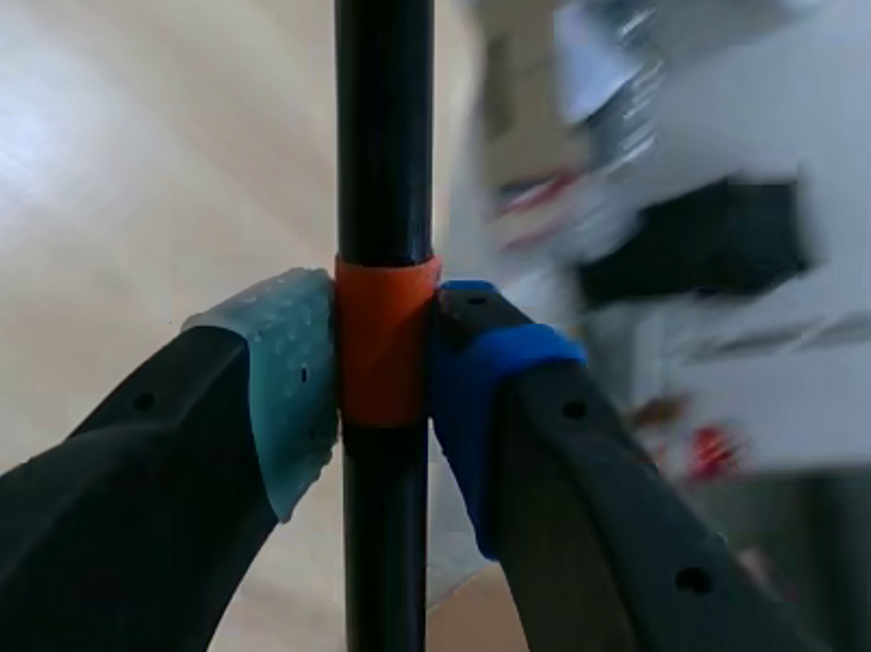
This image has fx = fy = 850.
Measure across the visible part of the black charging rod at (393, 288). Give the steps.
True size ≈ 1.3 cm
Endpoints: (335, 289), (430, 288)
Apparent size = √((430 − 335)² + (289 − 288)²) = 95 px
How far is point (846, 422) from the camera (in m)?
2.335
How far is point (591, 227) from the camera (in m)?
2.340
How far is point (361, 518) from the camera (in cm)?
12.1
